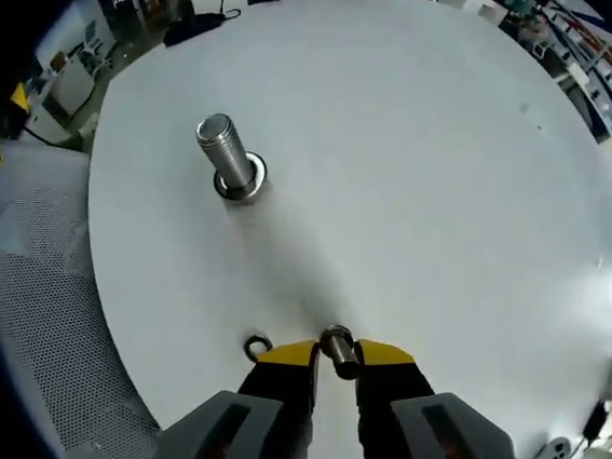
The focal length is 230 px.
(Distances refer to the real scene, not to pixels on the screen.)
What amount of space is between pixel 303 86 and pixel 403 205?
5.79 inches

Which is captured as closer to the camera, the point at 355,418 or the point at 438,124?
the point at 355,418

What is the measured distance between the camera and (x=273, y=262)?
14.8 cm

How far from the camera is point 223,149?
105 millimetres

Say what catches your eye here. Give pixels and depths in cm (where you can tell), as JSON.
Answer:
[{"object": "large threaded stud", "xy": [223, 157], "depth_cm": 11.1}, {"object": "white table", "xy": [429, 165], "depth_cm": 16.7}, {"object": "small grey bolt", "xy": [338, 350], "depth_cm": 10.4}, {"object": "chair", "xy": [39, 307]}]

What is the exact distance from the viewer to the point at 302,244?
15.1cm

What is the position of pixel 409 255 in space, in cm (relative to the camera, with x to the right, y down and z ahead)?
(7.2, 1.8, 14.7)

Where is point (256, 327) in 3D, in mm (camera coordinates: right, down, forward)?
(-33, 63, 137)

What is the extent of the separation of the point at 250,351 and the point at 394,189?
0.503ft

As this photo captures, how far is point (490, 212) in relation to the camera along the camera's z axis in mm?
156

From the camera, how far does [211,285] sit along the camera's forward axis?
0.144 meters

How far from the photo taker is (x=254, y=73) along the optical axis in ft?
0.662

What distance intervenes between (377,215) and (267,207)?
0.077 metres

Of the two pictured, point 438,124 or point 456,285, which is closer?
point 456,285

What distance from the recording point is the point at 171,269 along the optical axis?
148mm

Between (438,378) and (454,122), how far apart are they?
24.0 centimetres

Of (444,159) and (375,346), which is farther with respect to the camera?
(444,159)

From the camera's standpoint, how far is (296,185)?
0.532 ft
